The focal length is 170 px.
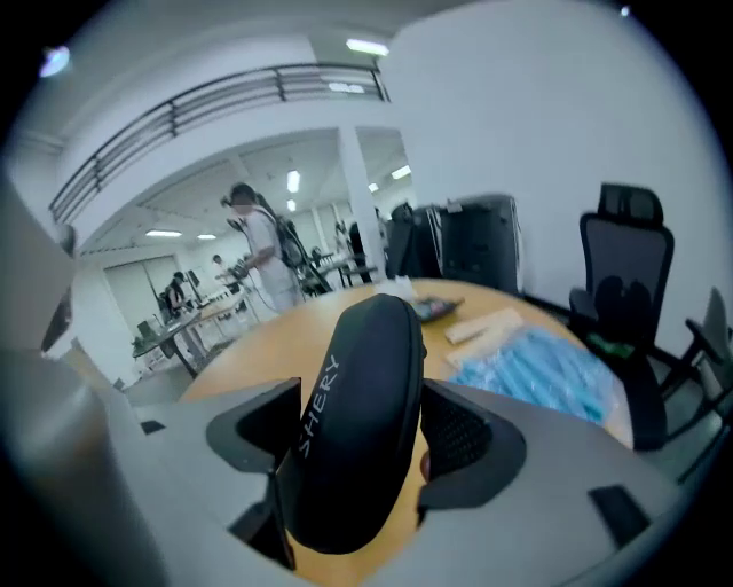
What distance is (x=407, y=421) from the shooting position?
89mm

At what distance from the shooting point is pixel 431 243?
1.754 metres

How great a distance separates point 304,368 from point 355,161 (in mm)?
2318

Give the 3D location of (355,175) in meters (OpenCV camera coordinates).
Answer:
(-0.130, -1.444, 1.892)

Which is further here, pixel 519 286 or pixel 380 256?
pixel 380 256

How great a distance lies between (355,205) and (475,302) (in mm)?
2041

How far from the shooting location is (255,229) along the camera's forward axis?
1.033 metres

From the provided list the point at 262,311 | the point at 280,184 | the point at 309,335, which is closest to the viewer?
the point at 309,335

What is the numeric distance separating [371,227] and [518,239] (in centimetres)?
162.0

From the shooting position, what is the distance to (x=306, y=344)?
0.454 metres

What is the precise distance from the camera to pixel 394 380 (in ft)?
0.308

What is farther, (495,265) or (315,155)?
(315,155)

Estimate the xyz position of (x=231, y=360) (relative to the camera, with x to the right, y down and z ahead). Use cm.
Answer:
(-41.5, 20.9, 43.7)

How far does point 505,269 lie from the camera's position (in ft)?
3.430

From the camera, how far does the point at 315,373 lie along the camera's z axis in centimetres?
34.8

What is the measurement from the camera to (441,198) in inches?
73.91

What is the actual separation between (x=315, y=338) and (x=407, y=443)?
420 millimetres
